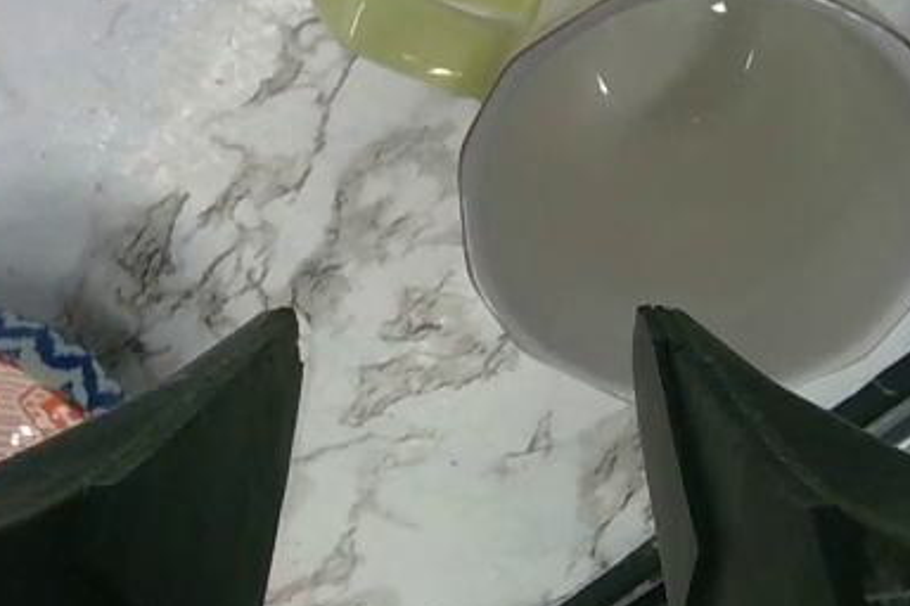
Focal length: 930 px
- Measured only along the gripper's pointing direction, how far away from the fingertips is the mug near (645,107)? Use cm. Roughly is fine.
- 10 centimeters
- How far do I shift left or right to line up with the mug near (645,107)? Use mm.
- Right 42 millimeters
